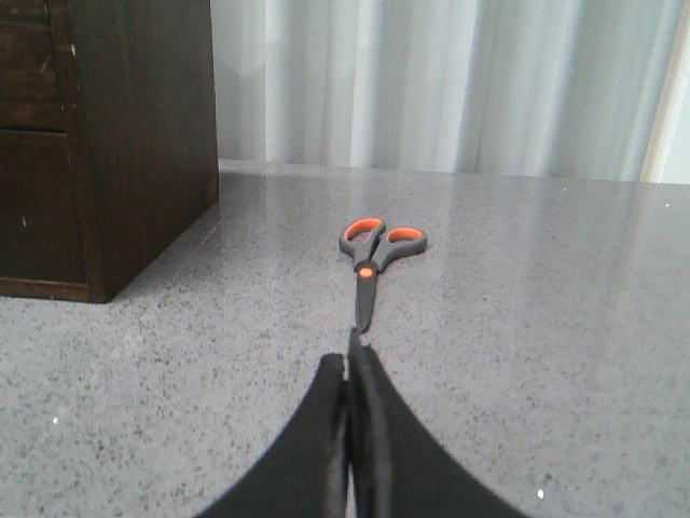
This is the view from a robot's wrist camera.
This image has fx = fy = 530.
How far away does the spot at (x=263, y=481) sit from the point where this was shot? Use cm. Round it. 7
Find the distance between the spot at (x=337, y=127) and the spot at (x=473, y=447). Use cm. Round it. 58
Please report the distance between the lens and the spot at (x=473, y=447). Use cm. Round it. 25
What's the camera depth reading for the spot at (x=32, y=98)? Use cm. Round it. 31
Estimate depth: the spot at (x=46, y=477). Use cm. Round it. 22
